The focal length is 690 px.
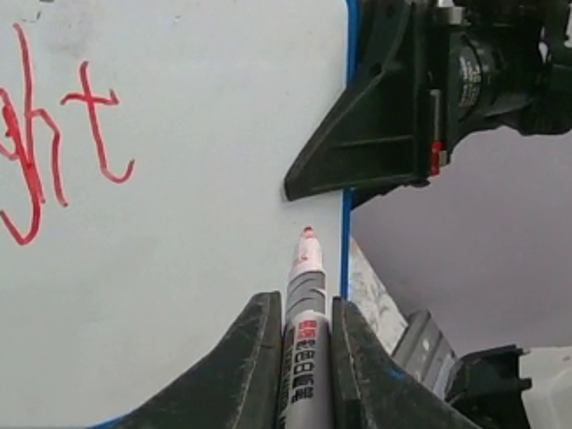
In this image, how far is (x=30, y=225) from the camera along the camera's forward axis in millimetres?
277

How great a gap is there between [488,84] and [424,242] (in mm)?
442

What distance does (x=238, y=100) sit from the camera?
333mm

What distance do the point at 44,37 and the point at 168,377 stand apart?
0.531ft

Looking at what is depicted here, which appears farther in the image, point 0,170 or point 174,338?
point 174,338

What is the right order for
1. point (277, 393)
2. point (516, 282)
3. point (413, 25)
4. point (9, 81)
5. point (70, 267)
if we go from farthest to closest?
point (516, 282) > point (413, 25) > point (70, 267) > point (9, 81) > point (277, 393)

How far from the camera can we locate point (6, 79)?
0.264m

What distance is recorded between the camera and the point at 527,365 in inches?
20.65

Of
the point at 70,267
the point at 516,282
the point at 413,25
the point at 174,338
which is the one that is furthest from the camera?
the point at 516,282

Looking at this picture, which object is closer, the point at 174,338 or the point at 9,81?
the point at 9,81

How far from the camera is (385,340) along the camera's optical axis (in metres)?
0.727

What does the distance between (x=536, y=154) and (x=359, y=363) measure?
28.01 inches

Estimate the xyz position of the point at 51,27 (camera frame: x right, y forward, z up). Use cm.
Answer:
(-9.2, 27.4, 7.3)

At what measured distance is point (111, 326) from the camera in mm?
306

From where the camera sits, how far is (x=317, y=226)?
378mm

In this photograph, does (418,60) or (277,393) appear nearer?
(277,393)

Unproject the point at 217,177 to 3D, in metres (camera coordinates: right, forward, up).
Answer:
(-0.032, 0.333, 0.018)

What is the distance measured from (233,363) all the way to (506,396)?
45.2 centimetres

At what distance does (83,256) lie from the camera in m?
0.293

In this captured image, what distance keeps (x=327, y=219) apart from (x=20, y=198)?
0.169 meters

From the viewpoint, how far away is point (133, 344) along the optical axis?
0.315 metres

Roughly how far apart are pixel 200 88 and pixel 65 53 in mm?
64

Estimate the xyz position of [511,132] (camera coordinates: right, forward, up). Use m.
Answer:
(0.253, 0.759, 0.092)
